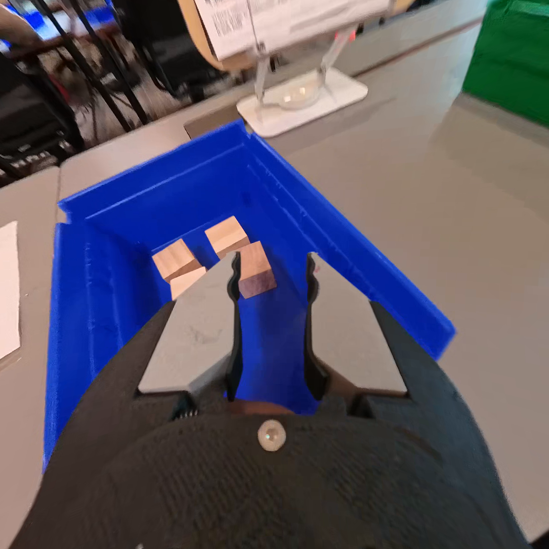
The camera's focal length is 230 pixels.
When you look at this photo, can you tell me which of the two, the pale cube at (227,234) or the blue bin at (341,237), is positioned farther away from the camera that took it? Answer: The pale cube.
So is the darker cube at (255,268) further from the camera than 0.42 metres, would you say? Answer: No.
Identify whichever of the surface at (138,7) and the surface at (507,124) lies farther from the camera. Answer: The surface at (138,7).
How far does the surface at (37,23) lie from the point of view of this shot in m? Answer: Around 1.451 metres.
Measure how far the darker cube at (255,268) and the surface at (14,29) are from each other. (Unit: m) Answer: Around 2.180 metres.
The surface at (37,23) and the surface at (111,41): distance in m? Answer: Around 2.060 metres.
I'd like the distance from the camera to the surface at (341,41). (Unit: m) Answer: Around 0.384 metres.
